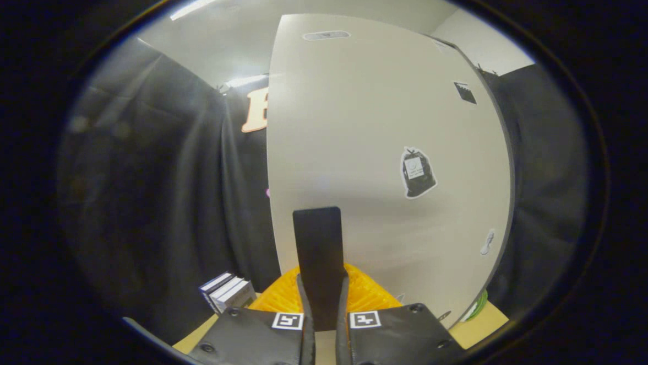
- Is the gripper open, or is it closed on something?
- It is closed on a dark, flat object.
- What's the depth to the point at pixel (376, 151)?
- ~6.5 inches
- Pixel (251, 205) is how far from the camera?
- ~33.3 inches
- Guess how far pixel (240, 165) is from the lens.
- ~34.8 inches
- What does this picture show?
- A gripper holds a dark, flat, rectangular object in front of a large pale panel with stickers on it, with black curtains on either side.
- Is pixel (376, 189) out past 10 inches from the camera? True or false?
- false
